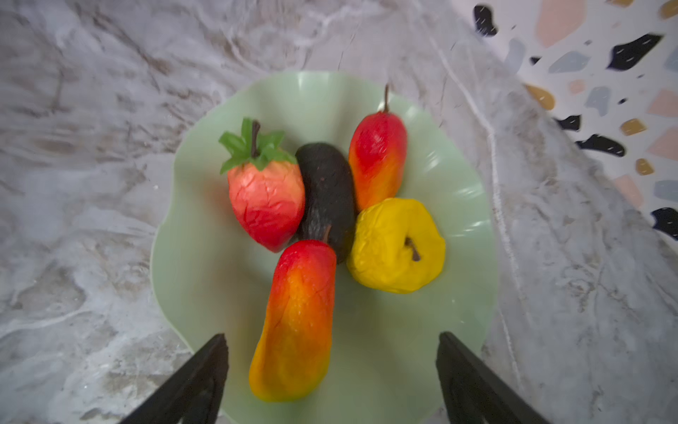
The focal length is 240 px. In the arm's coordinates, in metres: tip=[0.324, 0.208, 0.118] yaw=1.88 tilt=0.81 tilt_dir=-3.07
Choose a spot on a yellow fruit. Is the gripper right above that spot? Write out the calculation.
Yellow fruit: at (396, 258)
Where the gripper would land: (317, 334)
Error right in the picture ≈ 0.051 m
Error up in the picture ≈ 0.037 m
Picture right, in the arm's axes = (cos(yaw), sin(yaw)) = (cos(1.88), sin(1.88)) = (-0.304, 0.953)
Picture up, in the arm's axes = (-sin(yaw), cos(yaw)) = (-0.953, -0.304)
Move = error right · picture right + error up · picture up = 0.051 · (-0.304, 0.953) + 0.037 · (-0.953, -0.304) = (-0.051, 0.037) m
New position = tip + move = (0.324, 0.208) + (-0.051, 0.037) = (0.273, 0.245) m
Length of the move = √((-0.051)² + 0.037²) = 0.063 m
Lined up (within 0.02 m)? 0.063 ≥ 0.02, so no
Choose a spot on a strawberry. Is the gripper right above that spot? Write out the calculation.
Strawberry: at (267, 196)
Where the gripper would land: (317, 334)
Error right in the picture ≈ -0.030 m
Error up in the picture ≈ 0.067 m
Picture right, in the arm's axes = (cos(yaw), sin(yaw)) = (cos(1.88), sin(1.88)) = (-0.304, 0.953)
Picture up, in the arm's axes = (-sin(yaw), cos(yaw)) = (-0.953, -0.304)
Move = error right · picture right + error up · picture up = -0.030 · (-0.304, 0.953) + 0.067 · (-0.953, -0.304) = (-0.055, -0.049) m
New position = tip + move = (0.324, 0.208) + (-0.055, -0.049) = (0.269, 0.159) m
Length of the move = √((-0.055)² + (-0.049)²) = 0.074 m
Lined up (within 0.02 m)? 0.074 ≥ 0.02, so no
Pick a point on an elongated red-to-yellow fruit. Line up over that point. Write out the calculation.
Elongated red-to-yellow fruit: at (290, 361)
Where the gripper would land: (317, 334)
Error right in the picture ≈ -0.013 m
Error up in the picture ≈ -0.011 m
Picture right, in the arm's axes = (cos(yaw), sin(yaw)) = (cos(1.88), sin(1.88)) = (-0.304, 0.953)
Picture up, in the arm's axes = (-sin(yaw), cos(yaw)) = (-0.953, -0.304)
Move = error right · picture right + error up · picture up = -0.013 · (-0.304, 0.953) + (-0.011) · (-0.953, -0.304) = (0.014, -0.009) m
New position = tip + move = (0.324, 0.208) + (0.014, -0.009) = (0.338, 0.199) m
Length of the move = √(0.014² + (-0.009)²) = 0.017 m
Lined up to begin with (within 0.02 m)? 0.017 < 0.02, so yes
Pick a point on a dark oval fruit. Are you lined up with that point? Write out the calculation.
Dark oval fruit: at (323, 164)
Where the gripper would land: (317, 334)
Error right in the picture ≈ 0.008 m
Error up in the picture ≈ 0.103 m
Picture right, in the arm's axes = (cos(yaw), sin(yaw)) = (cos(1.88), sin(1.88)) = (-0.304, 0.953)
Picture up, in the arm's axes = (-sin(yaw), cos(yaw)) = (-0.953, -0.304)
Move = error right · picture right + error up · picture up = 0.008 · (-0.304, 0.953) + 0.103 · (-0.953, -0.304) = (-0.101, -0.024) m
New position = tip + move = (0.324, 0.208) + (-0.101, -0.024) = (0.223, 0.184) m
Length of the move = √((-0.101)² + (-0.024)²) = 0.104 m
Lined up (within 0.02 m)? 0.104 ≥ 0.02, so no
